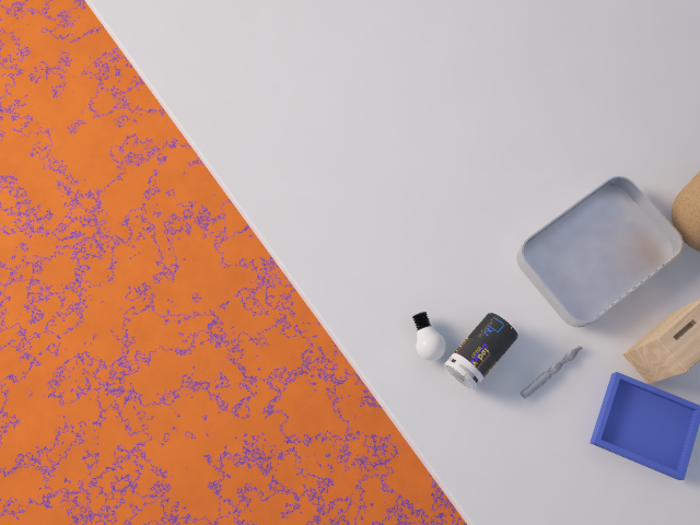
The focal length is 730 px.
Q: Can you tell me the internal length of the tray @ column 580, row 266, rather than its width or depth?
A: 12.8 centimetres.
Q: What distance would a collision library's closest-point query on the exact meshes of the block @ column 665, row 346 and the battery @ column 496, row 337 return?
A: 9.7 centimetres.
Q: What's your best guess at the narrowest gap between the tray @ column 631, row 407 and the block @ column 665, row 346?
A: 0.4 centimetres.
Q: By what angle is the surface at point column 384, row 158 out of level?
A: 0 degrees.
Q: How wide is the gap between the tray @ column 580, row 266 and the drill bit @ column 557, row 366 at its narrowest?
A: 1.7 centimetres.
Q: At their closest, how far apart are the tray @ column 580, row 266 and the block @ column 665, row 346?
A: 3.6 centimetres.
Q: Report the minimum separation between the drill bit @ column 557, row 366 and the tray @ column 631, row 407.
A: 3.3 centimetres.
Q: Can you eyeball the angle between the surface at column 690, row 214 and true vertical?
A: 2 degrees.
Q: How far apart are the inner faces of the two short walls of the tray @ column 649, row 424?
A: 6.9 centimetres.
